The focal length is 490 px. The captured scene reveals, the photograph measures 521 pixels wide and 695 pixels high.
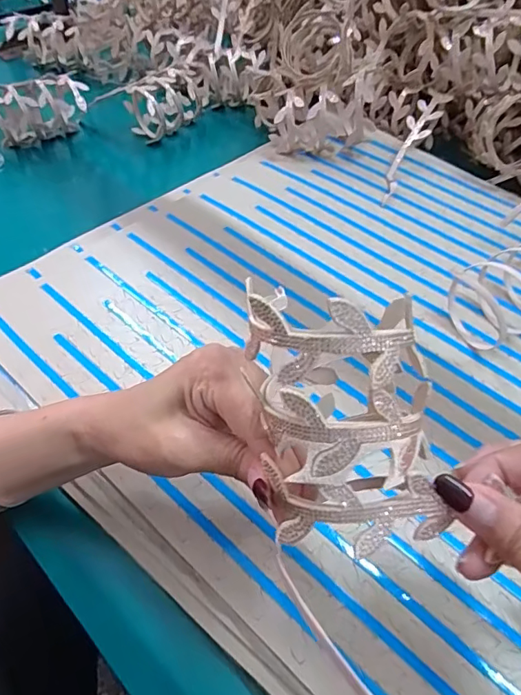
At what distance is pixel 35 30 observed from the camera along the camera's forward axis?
719 millimetres

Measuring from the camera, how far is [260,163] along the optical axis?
1.828 feet

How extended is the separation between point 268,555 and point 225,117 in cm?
59.0

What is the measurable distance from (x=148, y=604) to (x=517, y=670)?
211mm

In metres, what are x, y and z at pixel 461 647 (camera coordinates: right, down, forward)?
(0.107, 0.160, 0.260)

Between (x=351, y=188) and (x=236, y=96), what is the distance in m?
0.27

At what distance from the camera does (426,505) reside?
0.19 metres

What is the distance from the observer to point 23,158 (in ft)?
2.05

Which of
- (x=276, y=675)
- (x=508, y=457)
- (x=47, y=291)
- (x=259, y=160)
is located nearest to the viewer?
(x=508, y=457)

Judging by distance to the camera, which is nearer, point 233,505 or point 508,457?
point 508,457

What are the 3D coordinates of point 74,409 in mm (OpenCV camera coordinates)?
(-101, 33, 264)

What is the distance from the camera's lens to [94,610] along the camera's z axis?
1.012ft

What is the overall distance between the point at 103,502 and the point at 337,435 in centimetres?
20.5

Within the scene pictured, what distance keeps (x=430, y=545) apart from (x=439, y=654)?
56mm

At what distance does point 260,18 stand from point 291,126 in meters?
0.25

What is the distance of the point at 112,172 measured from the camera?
2.204ft

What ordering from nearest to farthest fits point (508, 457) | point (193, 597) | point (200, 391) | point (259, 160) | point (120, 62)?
point (508, 457) → point (200, 391) → point (193, 597) → point (259, 160) → point (120, 62)

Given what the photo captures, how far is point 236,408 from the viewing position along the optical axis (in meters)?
0.22

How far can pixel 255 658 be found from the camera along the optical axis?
263 mm

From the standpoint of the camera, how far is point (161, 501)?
12.11 inches

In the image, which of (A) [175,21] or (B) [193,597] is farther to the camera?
(A) [175,21]

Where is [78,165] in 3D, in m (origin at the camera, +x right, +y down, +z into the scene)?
(-0.245, -0.245, 0.658)

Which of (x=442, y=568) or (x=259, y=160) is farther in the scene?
(x=259, y=160)
